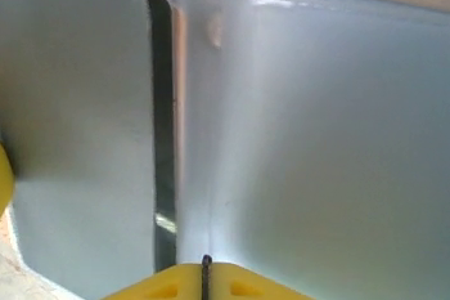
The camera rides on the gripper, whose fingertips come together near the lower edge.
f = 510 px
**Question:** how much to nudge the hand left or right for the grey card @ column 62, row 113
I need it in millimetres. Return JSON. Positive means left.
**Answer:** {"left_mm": 35}

